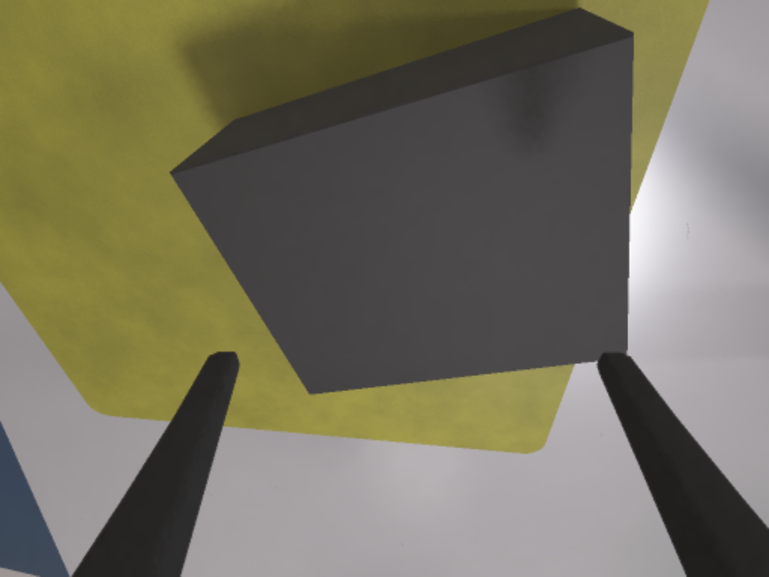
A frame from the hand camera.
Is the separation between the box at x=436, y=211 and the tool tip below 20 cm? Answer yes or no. Yes.
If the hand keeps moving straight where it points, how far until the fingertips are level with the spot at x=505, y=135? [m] 0.065
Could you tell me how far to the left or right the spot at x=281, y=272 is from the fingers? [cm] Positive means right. -5.1
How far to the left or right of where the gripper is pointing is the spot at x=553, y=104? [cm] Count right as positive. 4.2
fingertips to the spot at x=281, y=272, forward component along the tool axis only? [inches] 2.8
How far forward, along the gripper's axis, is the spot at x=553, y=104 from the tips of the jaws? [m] 0.064
